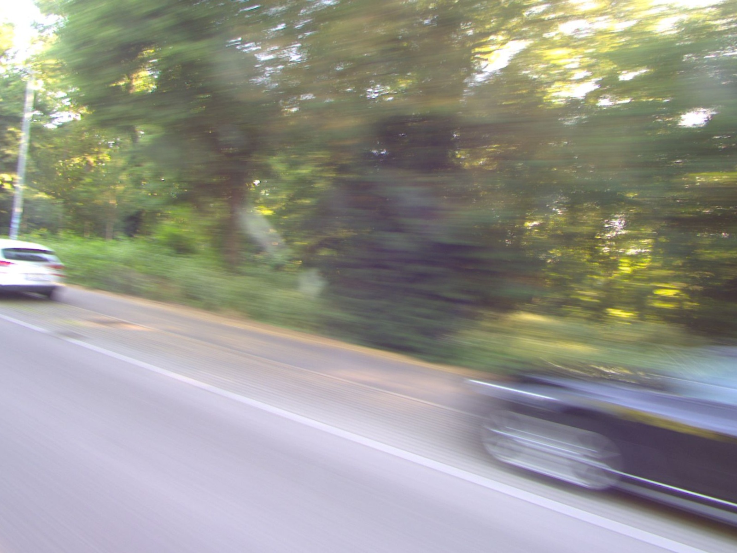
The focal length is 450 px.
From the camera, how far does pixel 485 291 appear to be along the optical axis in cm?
985

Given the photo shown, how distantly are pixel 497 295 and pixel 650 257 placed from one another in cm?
255

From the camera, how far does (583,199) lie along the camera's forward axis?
23.3ft

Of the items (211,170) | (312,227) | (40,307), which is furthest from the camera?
(312,227)

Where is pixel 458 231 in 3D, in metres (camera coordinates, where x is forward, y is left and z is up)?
(8.04, -1.58, 0.76)

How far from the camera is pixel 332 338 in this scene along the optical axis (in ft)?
35.4

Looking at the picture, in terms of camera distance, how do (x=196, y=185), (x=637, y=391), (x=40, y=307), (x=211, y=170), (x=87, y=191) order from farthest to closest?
(x=87, y=191) → (x=196, y=185) → (x=211, y=170) → (x=40, y=307) → (x=637, y=391)

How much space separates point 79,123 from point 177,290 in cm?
640

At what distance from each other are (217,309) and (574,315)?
15126 mm

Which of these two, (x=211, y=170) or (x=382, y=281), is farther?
(x=211, y=170)

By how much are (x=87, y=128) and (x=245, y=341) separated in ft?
17.8

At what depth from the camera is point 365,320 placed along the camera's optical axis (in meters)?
10.1

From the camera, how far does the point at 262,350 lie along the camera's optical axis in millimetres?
8788

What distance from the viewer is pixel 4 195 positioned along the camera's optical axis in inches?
896

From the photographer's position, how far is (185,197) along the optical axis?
14306 millimetres

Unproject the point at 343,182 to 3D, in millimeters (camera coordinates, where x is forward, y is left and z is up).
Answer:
(10097, 550, 2003)

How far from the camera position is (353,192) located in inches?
404

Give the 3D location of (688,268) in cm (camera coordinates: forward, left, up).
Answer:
(881, -615, 14)

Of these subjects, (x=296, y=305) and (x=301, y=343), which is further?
(x=296, y=305)

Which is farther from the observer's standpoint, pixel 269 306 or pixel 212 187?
pixel 212 187

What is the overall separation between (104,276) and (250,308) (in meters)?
6.76

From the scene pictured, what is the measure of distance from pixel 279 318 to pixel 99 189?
71.7 ft

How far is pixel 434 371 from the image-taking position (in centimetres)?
847
